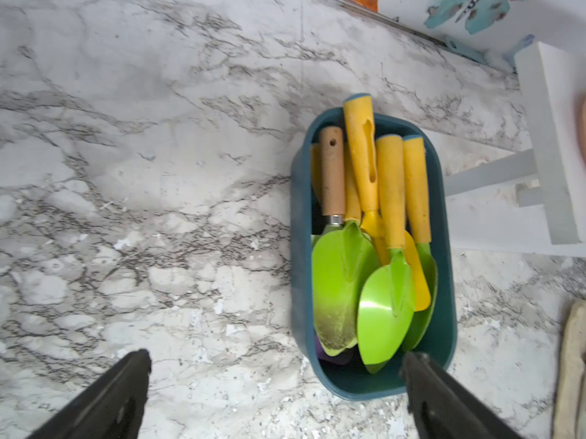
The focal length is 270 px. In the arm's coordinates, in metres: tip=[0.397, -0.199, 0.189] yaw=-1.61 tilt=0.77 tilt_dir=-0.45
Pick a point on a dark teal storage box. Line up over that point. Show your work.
Dark teal storage box: pixel (348, 381)
Going straight down, the gripper lands at: (209, 311)
Error right in the image ≈ 0.117 m
Error up in the image ≈ -0.055 m
Image right, in the arm's axes = (cos(yaw), sin(yaw)) = (cos(-1.61), sin(-1.61)) = (-0.039, -0.999)
Image up, in the arm's axes = (-sin(yaw), cos(yaw)) = (0.999, -0.039)
Move = error right × image right + error up × image up = 0.117 × (-0.039, -0.999) + (-0.055) × (0.999, -0.039) = (-0.060, -0.115) m
New position = tip + move = (0.397, -0.199) + (-0.060, -0.115) = (0.337, -0.314) m
Length of the move = √((-0.060)² + (-0.115)²) = 0.130 m
Lined up before moving (within 0.02 m)? 0.130 ≥ 0.02, so no
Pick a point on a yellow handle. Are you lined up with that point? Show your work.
Yellow handle: pixel (415, 169)
Going straight down, the gripper lands at: (209, 311)
Error right in the image ≈ 0.181 m
Error up in the image ≈ 0.126 m
Image right, in the arm's axes = (cos(yaw), sin(yaw)) = (cos(-1.61), sin(-1.61)) = (-0.039, -0.999)
Image up, in the arm's axes = (-sin(yaw), cos(yaw)) = (0.999, -0.039)
Move = error right × image right + error up × image up = 0.181 × (-0.039, -0.999) + 0.126 × (0.999, -0.039) = (0.119, -0.186) m
New position = tip + move = (0.397, -0.199) + (0.119, -0.186) = (0.516, -0.385) m
Length of the move = √(0.119² + (-0.186)²) = 0.221 m
Lined up (within 0.02 m)? 0.221 ≥ 0.02, so no
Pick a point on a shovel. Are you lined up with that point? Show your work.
Shovel: pixel (346, 262)
Going straight down, the gripper lands at: (209, 311)
Error right in the image ≈ 0.108 m
Error up in the image ≈ 0.041 m
Image right, in the arm's axes = (cos(yaw), sin(yaw)) = (cos(-1.61), sin(-1.61)) = (-0.039, -0.999)
Image up, in the arm's axes = (-sin(yaw), cos(yaw)) = (0.999, -0.039)
Move = error right × image right + error up × image up = 0.108 × (-0.039, -0.999) + 0.041 × (0.999, -0.039) = (0.037, -0.109) m
New position = tip + move = (0.397, -0.199) + (0.037, -0.109) = (0.434, -0.308) m
Length of the move = √(0.037² + (-0.109)²) = 0.115 m
Lined up (within 0.02 m)? 0.115 ≥ 0.02, so no
